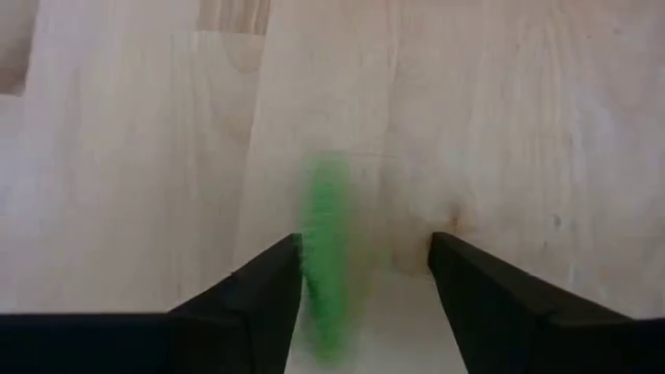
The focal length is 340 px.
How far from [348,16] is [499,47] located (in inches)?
1.89

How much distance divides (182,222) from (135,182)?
22 millimetres

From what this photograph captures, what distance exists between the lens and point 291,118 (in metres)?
0.109

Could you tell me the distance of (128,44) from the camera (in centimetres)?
11.7

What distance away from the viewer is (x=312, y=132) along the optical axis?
0.108 metres

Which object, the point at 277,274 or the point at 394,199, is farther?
the point at 394,199

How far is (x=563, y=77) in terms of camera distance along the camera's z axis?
0.329 ft

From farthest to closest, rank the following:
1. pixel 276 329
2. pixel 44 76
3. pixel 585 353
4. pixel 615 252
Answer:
pixel 44 76 > pixel 615 252 > pixel 276 329 > pixel 585 353

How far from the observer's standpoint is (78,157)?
0.117 meters

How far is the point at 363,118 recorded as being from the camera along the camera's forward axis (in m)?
0.107

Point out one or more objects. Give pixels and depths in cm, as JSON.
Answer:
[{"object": "green keychain", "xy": [327, 224], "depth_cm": 10.6}]

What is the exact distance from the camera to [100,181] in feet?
0.381

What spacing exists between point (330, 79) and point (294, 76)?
0.040ft

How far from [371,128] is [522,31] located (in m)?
0.054

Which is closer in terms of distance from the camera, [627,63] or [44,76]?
[627,63]

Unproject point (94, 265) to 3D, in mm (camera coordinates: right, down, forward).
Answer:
(-83, 26, 115)

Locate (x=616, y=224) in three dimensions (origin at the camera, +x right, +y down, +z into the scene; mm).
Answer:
(82, 10, 97)

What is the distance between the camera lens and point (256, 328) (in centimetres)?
6.3
